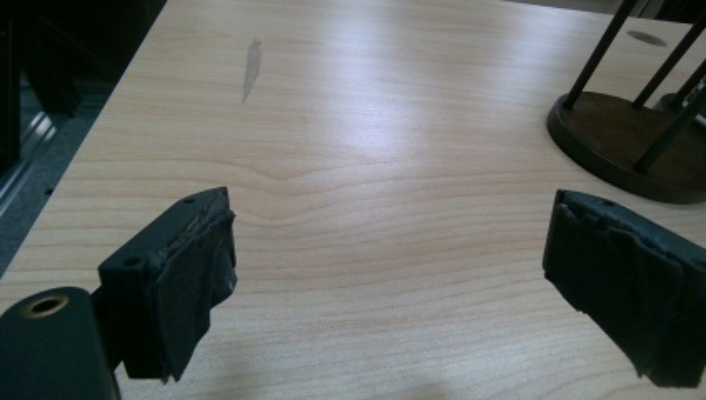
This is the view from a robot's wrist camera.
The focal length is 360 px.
### What depth would a depth sensor at the camera report for pixel (515, 192) in cm?
19.4

### What depth would a depth sensor at the camera report for pixel (20, 37) in cm?
95.8

### What depth would a depth sensor at the camera report for pixel (611, 264) in cm?
7.6

### What depth would a depth sensor at the camera report for pixel (473, 190) in cm?
18.9

### What depth would a depth sensor at the camera report for pixel (74, 379) in cm?
4.5

### What depth would a depth sensor at the camera report for pixel (132, 344) in cm?
6.4

### What's the z-distance of pixel (437, 305) from the camera in cm?
13.7

### Tell me the distance between pixel (74, 379) and pixel (20, 37). Report lengths in cm.
132.7

